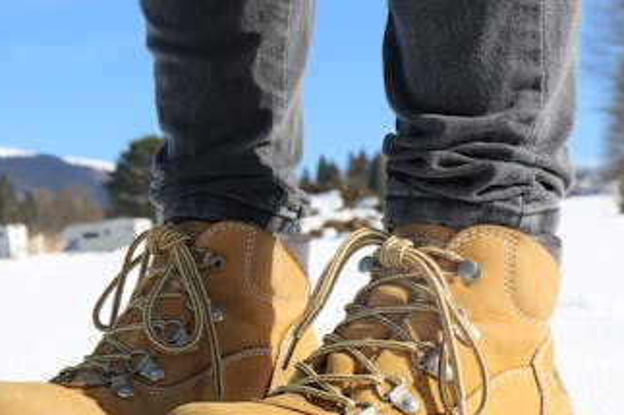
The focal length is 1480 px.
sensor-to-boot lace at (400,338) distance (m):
0.94
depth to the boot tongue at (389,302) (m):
0.96
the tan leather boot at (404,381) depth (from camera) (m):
0.93
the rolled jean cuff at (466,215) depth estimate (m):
0.97
